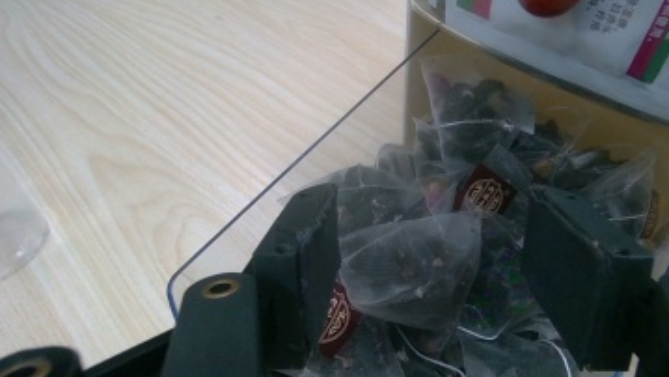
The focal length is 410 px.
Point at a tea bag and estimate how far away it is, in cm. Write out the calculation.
Pixel: (410, 269)
Edges: (406, 327), (413, 219)
Size in pixels = √((413 − 406)² + (327 − 219)²) = 108 px
Physical size ≈ 3.4 cm
Distance = focal length × physical size ÷ size in pixels = 410 × 3.4 ÷ 108 = 12.9 cm
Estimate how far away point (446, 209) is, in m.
0.149
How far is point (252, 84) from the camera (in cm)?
29.6
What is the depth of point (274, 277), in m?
0.069
